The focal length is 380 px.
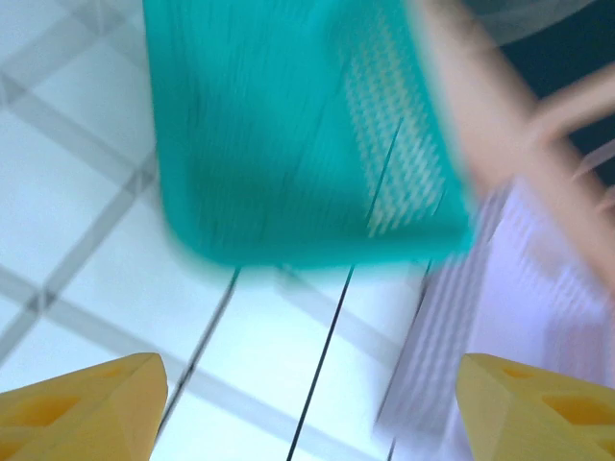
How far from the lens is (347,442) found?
318mm

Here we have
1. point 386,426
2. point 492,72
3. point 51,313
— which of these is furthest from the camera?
point 492,72

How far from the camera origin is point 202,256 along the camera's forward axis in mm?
179

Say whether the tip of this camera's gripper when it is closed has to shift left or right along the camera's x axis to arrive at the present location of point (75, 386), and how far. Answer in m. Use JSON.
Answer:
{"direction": "left", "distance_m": 0.046}

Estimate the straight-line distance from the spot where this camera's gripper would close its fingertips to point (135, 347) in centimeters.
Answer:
19.4

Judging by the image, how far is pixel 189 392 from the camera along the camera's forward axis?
258 millimetres

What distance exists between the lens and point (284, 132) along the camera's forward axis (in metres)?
0.381

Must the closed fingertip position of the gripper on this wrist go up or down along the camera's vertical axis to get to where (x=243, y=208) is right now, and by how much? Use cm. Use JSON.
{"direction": "up", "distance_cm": 5.4}

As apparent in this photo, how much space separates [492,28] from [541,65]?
0.074 metres

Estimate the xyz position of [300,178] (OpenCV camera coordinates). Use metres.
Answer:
(-0.005, -0.053, 0.373)

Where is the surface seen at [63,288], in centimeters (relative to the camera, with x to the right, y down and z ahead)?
(-15.0, 3.5, 23.3)

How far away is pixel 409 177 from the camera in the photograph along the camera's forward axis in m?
0.366

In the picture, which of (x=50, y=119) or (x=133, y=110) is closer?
(x=50, y=119)

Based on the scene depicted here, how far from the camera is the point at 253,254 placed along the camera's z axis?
0.199 m

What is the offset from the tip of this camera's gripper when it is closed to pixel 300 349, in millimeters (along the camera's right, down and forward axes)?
(-6, 64, 226)

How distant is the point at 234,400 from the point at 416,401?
152mm

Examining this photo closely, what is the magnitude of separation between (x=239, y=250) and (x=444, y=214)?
0.211 m

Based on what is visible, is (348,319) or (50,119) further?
(348,319)

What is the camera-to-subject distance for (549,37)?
1.352 ft

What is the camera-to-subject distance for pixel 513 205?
468mm

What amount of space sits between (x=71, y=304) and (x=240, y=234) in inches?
5.07

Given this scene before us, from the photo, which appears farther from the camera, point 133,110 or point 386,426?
point 386,426

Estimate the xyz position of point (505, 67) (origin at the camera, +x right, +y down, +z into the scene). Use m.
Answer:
(0.239, -0.197, 0.449)

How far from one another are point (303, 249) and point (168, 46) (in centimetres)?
13.4

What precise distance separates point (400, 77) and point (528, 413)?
0.367 metres

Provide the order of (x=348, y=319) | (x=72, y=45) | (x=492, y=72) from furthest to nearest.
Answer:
(x=492, y=72), (x=348, y=319), (x=72, y=45)

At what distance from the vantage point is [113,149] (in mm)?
277
